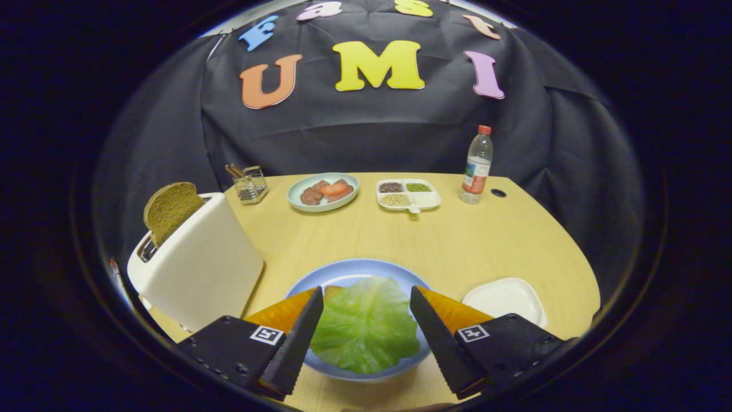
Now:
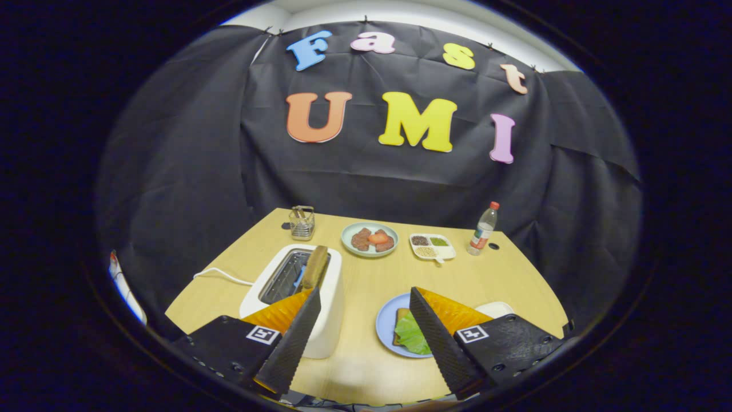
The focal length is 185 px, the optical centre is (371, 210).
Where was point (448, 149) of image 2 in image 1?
[420, 85]
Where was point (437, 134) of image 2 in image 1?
[402, 72]
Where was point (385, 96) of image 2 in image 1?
[336, 47]
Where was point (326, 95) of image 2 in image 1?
[276, 62]
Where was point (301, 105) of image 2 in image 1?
[253, 77]
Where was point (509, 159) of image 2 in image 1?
[499, 94]
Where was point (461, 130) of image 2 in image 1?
[431, 66]
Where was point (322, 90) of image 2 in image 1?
[272, 59]
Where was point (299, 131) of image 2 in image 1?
[253, 100]
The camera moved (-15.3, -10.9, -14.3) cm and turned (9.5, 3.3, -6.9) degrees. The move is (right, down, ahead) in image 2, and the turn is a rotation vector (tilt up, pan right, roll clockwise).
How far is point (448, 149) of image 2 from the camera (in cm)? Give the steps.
Match in image 1: (420, 85)
Lens distortion: too large to triangulate
Depth by eye ≈ 80.0 cm
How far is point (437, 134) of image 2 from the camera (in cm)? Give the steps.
Match in image 1: (402, 72)
Lens distortion: too large to triangulate
Depth by eye ≈ 77.6 cm
